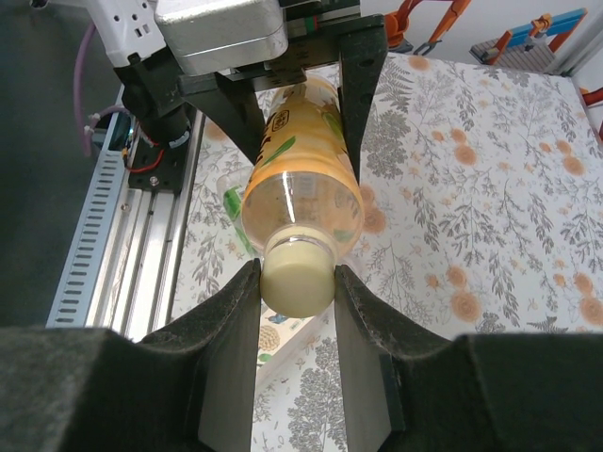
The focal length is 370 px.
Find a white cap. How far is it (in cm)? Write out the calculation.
Location: (298, 272)
Opposite edges: (297, 226), (297, 317)
Apparent size = 317 − 226 = 91 px
Real size ≈ 3.6 cm
Depth = focal length × real size / apparent size = 370 × 3.6 / 91 = 14.6 cm
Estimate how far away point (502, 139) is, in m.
0.648
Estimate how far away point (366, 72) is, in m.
0.186
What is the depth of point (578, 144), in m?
0.670
